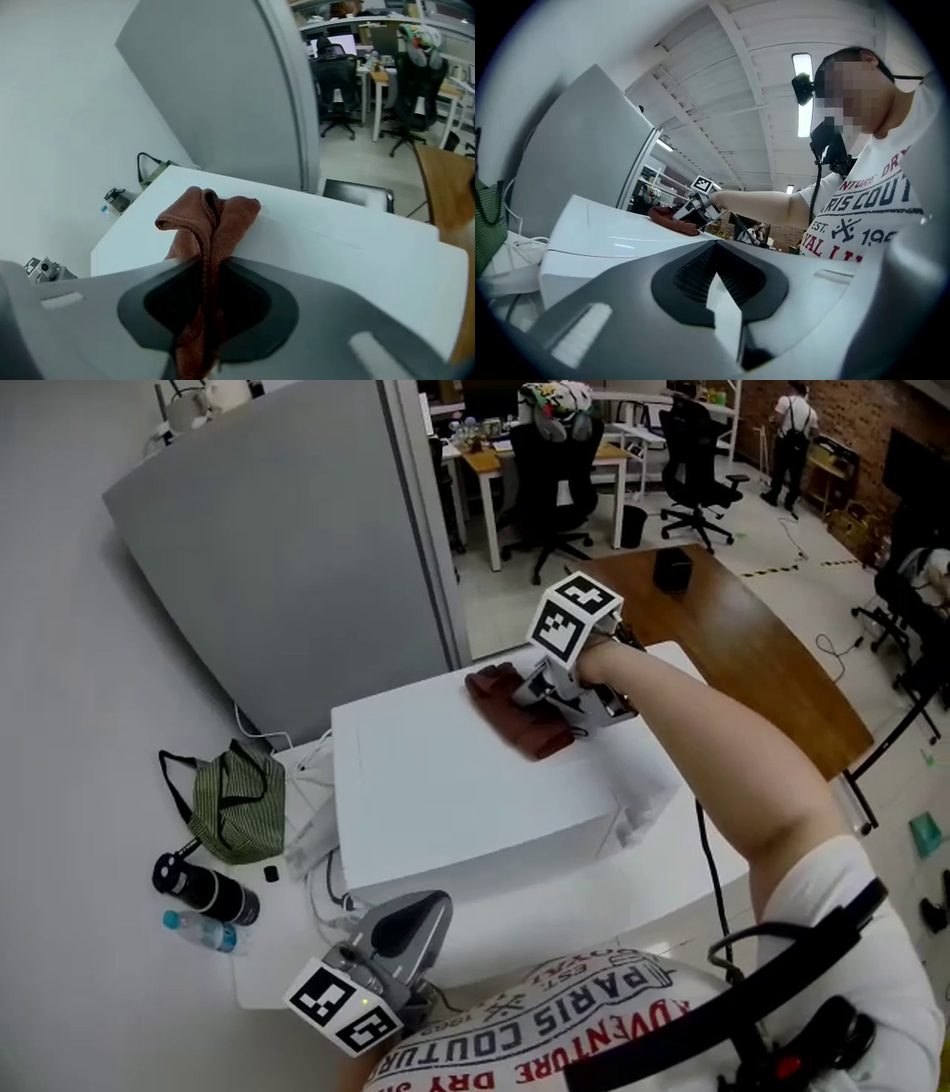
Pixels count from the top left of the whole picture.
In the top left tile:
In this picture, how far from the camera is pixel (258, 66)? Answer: Looks like 27.7 cm.
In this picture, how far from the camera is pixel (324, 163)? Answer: Looks like 152.4 cm.
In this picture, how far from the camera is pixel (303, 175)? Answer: Looks like 49.5 cm.
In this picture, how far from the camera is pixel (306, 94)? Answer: Looks like 27.9 cm.
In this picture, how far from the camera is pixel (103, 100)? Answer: Looks like 37.4 cm.
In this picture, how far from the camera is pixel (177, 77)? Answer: Looks like 35.3 cm.
